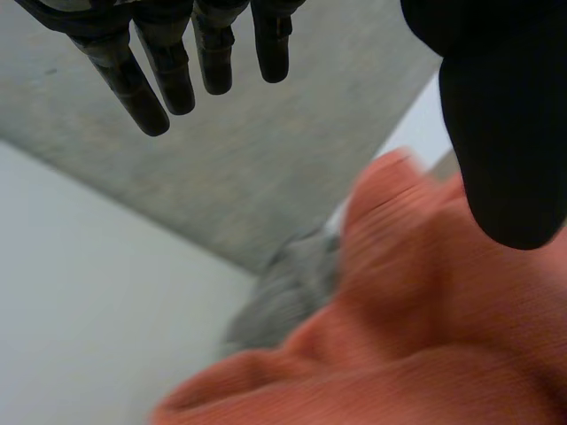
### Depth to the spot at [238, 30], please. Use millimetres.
The spot at [238, 30] sits about 497 millimetres away.

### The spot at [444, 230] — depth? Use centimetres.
Looks like 23.8 centimetres.

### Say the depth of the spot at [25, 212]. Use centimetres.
Maybe 43.3 centimetres.

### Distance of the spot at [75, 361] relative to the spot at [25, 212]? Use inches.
Straight line: 8.1 inches.

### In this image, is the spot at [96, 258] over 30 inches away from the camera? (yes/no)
No.

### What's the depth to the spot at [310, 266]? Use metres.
It's roughly 0.420 metres from the lens.

